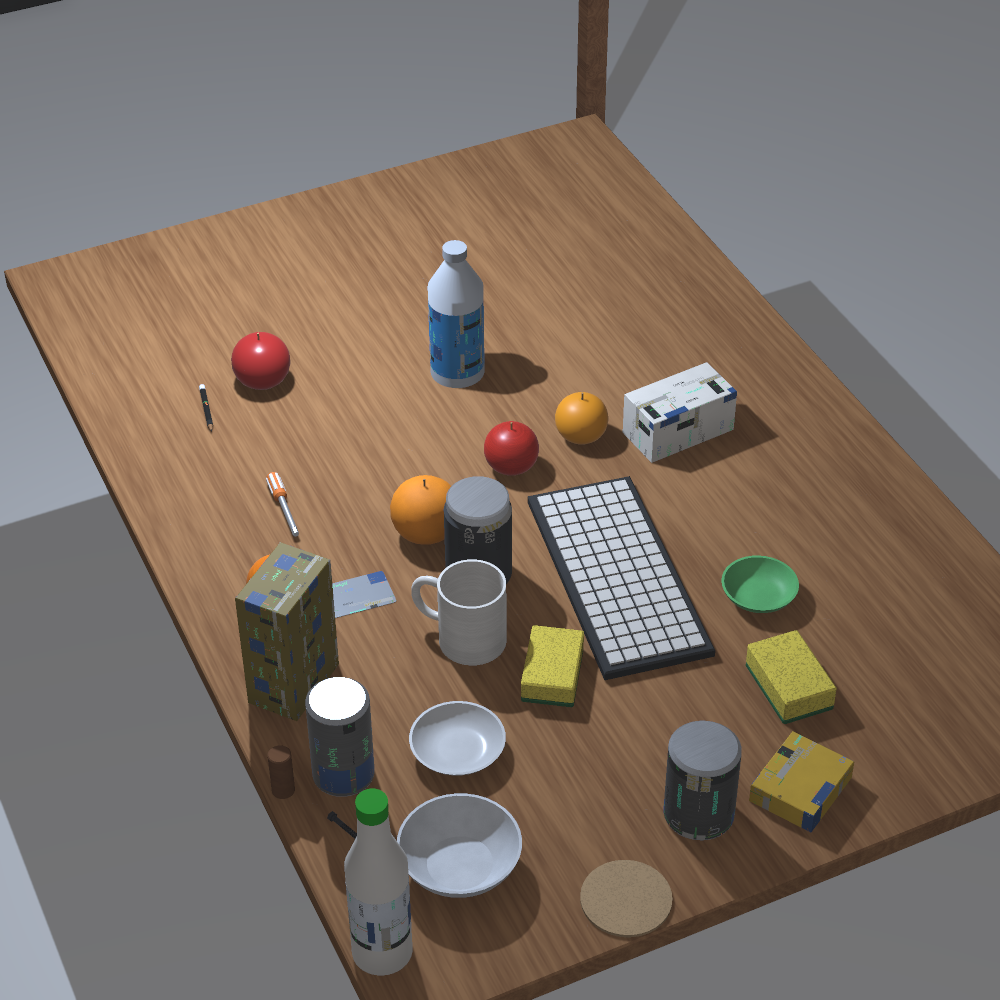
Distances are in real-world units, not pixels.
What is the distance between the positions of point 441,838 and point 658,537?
1.647 ft

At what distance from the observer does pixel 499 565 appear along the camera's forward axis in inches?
95.88

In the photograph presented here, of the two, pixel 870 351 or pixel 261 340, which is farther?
pixel 870 351

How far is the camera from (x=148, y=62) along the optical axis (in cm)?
467.0

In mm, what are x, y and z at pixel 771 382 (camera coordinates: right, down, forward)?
(349, -151, 2741)

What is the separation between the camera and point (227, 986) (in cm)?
292.5

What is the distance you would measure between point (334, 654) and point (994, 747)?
725 mm

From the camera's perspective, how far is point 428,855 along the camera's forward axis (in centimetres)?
218.5

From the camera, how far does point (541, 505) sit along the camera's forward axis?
254.9 cm

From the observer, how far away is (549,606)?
2.45m

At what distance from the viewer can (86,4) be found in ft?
15.92

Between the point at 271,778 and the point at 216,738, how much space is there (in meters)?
1.04

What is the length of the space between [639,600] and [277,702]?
0.43 meters

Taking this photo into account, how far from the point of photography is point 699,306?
2.86 meters

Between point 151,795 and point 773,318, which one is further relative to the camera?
point 151,795

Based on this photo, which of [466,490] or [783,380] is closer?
[466,490]

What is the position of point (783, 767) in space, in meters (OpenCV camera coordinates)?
(0.298, 0.281, 2.238)

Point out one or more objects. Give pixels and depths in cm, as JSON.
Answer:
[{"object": "bowl", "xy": [460, 844], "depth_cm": 219.6}, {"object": "bottle", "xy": [377, 890], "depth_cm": 199.1}]
